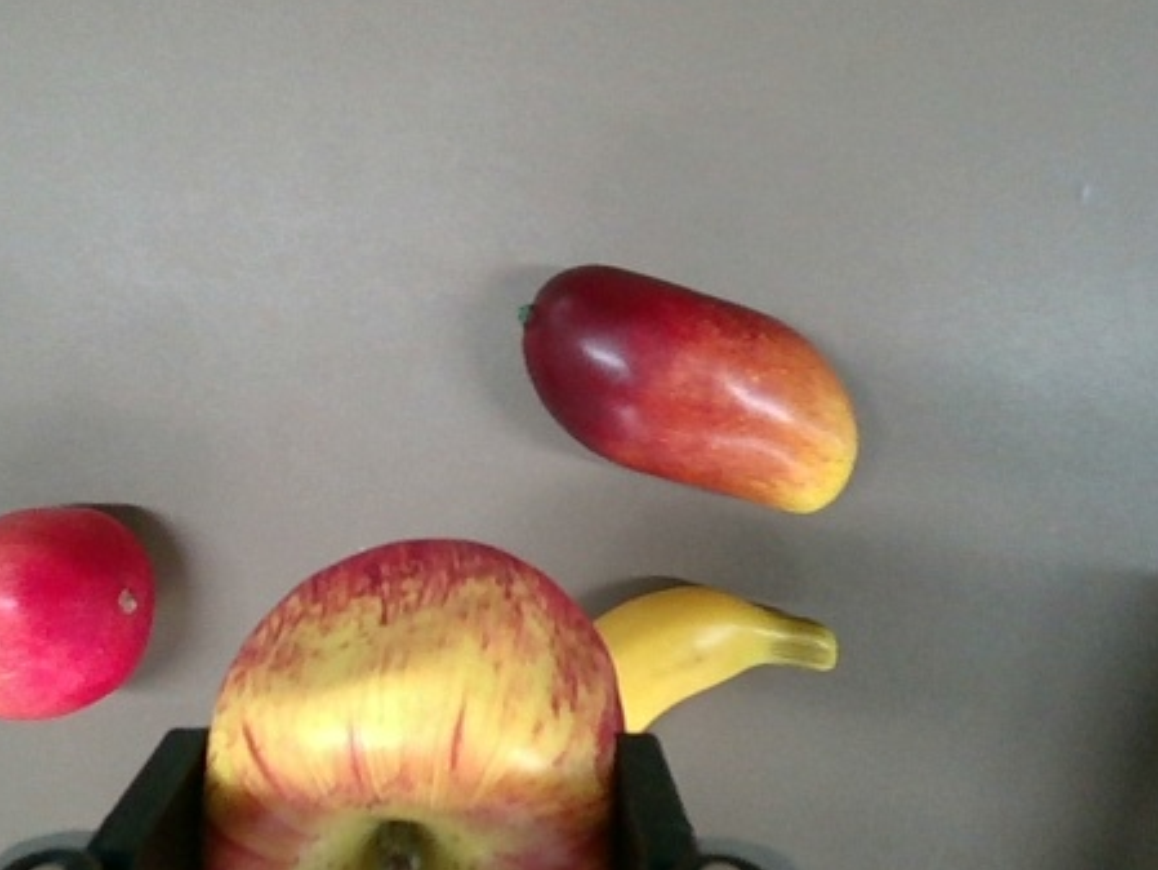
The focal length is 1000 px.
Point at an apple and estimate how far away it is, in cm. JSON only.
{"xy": [408, 778], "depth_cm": 13.0}
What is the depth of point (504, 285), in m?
0.374
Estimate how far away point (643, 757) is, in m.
0.147
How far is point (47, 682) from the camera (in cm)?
33.7
